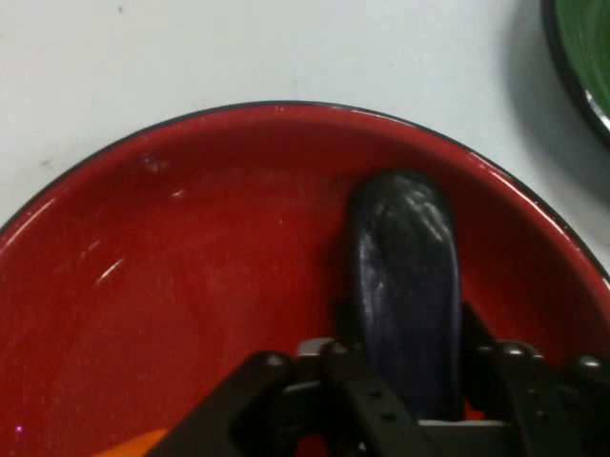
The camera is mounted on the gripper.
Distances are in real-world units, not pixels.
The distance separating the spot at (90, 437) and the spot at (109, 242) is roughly 0.069 m.
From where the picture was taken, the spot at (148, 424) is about 0.203 m away.
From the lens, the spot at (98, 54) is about 0.259 m away.
